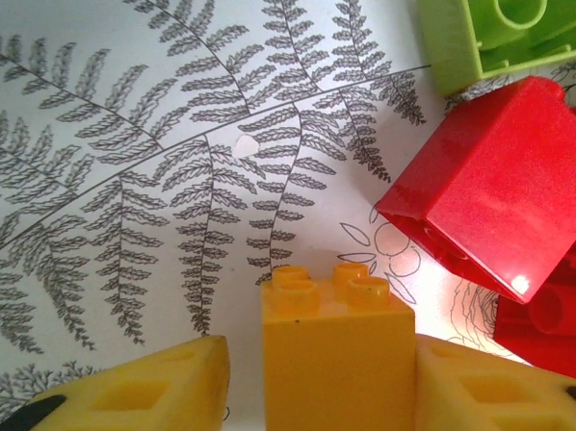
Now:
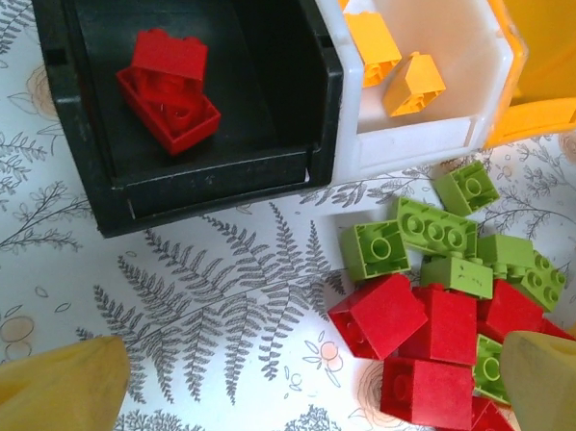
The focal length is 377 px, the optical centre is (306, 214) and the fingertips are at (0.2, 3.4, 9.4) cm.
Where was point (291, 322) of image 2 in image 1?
[310, 188]
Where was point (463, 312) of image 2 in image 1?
out of view
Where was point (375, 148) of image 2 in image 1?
out of view
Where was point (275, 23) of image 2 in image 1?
out of view
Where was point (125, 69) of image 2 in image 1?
out of view
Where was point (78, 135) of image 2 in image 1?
out of view
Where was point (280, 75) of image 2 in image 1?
out of view
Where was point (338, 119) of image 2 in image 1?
out of view
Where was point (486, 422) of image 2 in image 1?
out of view
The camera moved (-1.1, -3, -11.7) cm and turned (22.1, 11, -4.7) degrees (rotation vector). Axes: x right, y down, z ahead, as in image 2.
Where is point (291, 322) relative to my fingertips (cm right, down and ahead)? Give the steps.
Match in image 1: (310, 188)
Lens distortion: small
With the camera's turn undone = (310, 188) rotated by (-22.1, -11, 4.7) degrees = (230, 336)
Parallax in x = 230 - 291 = -61 px
Pixels from centre = 230 - 306 = -76 px
Depth = (focal length * move right - pixels from centre * move ahead) / parallax = (377 * (-1.1) - (-76) * (-11.7)) / (-61) = (-414.7 - 889.2) / (-61) = -1303.9 / (-61) = 21.4 cm
Right of the camera = (x - centre x) * depth / focal length = (291 - 306) * 21.4 / 377 = -0.9 cm
Down from the camera = (y - centre y) * depth / focal length = (322 - 214) * 21.4 / 377 = 6.1 cm
Offset = (right, down, depth) - fingertips = (-0.9, 6.1, 21.4) - (0.2, 3.4, 9.4) = (-1.1, 2.7, 12.0) cm
Between the fingers? no
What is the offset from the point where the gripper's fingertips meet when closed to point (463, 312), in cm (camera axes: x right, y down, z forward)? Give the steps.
Match in image 1: out of view, so can't triangulate
Estimated depth ~ 21.7 cm
Right of the camera = (x - centre x) * depth / focal length = (463 - 306) * 21.7 / 377 = 9.0 cm
Down from the camera = (y - centre y) * depth / focal length = (312 - 214) * 21.7 / 377 = 5.6 cm
Offset = (right, down, depth) - fingertips = (9.0, 5.6, 21.7) - (0.2, 3.4, 9.4) = (8.8, 2.2, 12.3) cm
Between the fingers? no
